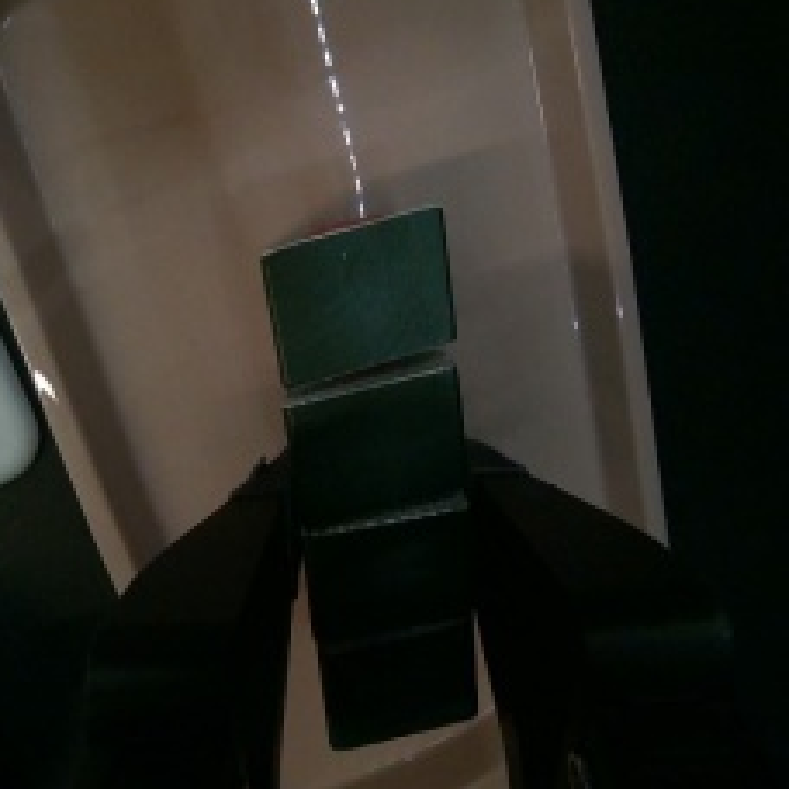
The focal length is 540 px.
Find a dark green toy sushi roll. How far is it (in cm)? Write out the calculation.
Position in the image: (365, 309)
Edge pixels: (271, 321), (449, 277)
Size in the image = √((449 - 271)² + (321 - 277)²) = 183 px
Physical size ≈ 3.6 cm
Distance = focal length × physical size / size in the image = 540 × 3.6 / 183 = 10.6 cm
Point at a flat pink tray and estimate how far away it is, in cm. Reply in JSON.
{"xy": [216, 171], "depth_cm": 13.9}
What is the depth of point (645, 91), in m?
0.155
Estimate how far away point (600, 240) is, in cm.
14.9
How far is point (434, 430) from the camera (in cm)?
11.0
